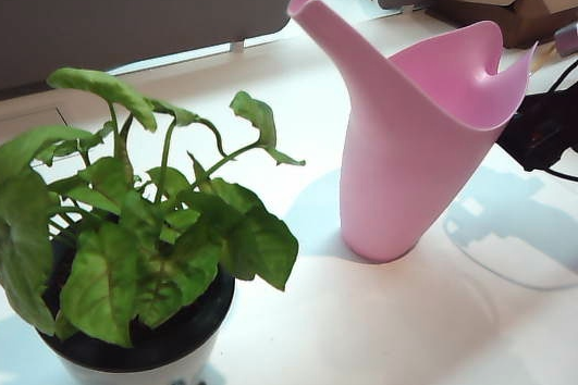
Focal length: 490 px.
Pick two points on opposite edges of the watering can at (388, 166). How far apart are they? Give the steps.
Physical size ≈ 21.1 cm
Edge pixels: (374, 259), (407, 48)
Size in pixels = √((407 − 374)² + (259 − 48)²) = 214 px
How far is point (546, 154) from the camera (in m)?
0.437
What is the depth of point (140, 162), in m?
0.611
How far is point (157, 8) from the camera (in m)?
0.699
